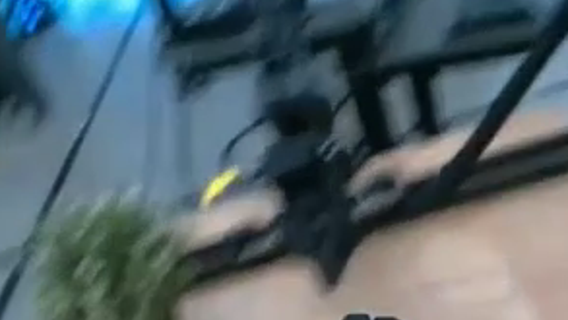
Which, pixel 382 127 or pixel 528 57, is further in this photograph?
pixel 382 127

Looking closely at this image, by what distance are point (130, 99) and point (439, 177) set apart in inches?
151.07

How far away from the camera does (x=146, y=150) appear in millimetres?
3670

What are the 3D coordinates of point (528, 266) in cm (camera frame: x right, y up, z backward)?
(27.9, -12.1, -69.1)

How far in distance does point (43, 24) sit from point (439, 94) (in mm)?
4780

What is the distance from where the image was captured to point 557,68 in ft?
3.44

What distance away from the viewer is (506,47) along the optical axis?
107.6 cm

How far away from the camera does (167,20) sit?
4.241 feet

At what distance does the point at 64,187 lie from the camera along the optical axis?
11.694 feet

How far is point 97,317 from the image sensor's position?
629mm

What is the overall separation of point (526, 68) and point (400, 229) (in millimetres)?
253

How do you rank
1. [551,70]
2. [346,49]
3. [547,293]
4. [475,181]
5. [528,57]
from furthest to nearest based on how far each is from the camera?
[346,49]
[551,70]
[475,181]
[528,57]
[547,293]

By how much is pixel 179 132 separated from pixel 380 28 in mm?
2606

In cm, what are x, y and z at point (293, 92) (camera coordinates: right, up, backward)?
(1.1, 6.7, -64.7)

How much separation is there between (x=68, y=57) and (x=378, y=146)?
4750 millimetres

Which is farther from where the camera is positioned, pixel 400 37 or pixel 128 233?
pixel 400 37

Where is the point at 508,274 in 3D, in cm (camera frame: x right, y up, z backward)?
(25.6, -12.9, -68.9)

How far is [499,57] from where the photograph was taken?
1.09m

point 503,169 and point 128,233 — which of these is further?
point 503,169

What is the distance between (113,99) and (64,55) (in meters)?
1.25

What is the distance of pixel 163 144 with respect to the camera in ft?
11.94

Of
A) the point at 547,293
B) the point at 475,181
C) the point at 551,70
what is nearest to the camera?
the point at 547,293

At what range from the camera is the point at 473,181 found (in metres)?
0.84
